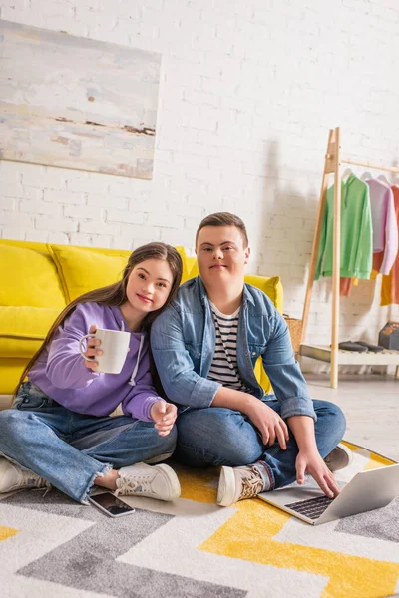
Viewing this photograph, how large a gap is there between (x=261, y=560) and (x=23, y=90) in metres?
2.90

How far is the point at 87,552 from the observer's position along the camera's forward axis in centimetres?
113

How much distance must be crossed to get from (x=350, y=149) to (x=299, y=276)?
98cm

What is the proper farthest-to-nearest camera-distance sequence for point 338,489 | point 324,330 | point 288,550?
point 324,330 → point 338,489 → point 288,550

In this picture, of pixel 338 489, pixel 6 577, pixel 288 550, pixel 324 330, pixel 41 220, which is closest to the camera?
pixel 6 577

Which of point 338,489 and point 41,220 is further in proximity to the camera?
point 41,220

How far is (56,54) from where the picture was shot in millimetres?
3332

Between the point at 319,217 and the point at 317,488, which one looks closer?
the point at 317,488

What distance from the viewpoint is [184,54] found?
3658 millimetres

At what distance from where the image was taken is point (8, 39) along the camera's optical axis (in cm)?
323

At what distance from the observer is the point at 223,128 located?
3.81m

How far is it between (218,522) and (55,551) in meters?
0.39

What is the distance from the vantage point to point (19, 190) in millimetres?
3334

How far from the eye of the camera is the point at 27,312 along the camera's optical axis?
233 cm

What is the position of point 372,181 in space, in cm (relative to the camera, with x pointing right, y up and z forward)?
(115, 78, 398)

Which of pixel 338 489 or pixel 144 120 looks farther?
pixel 144 120

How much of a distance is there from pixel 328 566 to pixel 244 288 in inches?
33.3

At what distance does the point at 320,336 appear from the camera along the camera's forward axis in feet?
13.8

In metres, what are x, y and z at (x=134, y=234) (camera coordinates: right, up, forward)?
(-0.39, 0.39, 3.61)

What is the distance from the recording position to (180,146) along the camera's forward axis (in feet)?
12.1

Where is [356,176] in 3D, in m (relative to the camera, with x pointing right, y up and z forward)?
(1.05, 0.82, 4.00)

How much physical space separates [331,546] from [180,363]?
59 centimetres

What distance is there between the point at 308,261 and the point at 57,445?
9.84ft
